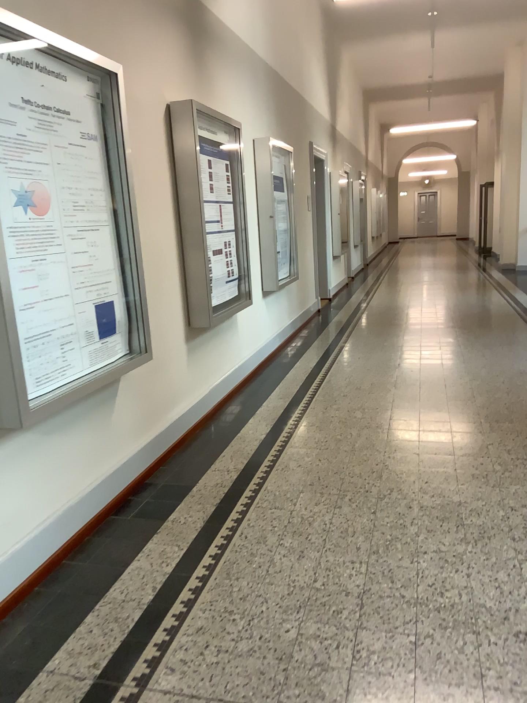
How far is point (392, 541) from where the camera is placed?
2.59 meters

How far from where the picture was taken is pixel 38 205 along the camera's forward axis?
2373mm

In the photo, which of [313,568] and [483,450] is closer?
[313,568]

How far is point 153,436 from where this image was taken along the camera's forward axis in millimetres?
3553

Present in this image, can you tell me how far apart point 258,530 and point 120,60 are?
256 centimetres

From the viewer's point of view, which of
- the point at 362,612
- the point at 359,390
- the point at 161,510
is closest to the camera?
the point at 362,612

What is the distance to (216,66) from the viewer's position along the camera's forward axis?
460cm

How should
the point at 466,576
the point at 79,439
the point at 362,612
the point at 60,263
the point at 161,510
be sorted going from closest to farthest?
the point at 362,612 < the point at 466,576 < the point at 60,263 < the point at 79,439 < the point at 161,510

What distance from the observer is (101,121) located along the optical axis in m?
2.85

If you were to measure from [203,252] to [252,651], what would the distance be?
8.85 ft

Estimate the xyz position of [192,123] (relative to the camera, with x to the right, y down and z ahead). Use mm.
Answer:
(-465, -1448, 3756)

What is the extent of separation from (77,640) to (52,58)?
2.29 m

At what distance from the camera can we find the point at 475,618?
2.09 m

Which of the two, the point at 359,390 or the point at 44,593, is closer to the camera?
the point at 44,593

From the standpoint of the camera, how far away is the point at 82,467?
2793 millimetres

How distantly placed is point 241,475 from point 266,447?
0.42 metres

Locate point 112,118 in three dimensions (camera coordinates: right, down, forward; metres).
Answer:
(-0.76, -1.15, 2.92)

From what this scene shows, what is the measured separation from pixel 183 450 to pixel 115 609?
62.6 inches

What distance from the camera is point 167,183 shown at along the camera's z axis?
3605 millimetres

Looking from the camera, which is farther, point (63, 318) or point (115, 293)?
point (115, 293)

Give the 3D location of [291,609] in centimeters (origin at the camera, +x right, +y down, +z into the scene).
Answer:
(10, 97, 218)

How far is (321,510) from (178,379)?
1.42 meters

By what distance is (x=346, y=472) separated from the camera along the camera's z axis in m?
3.32
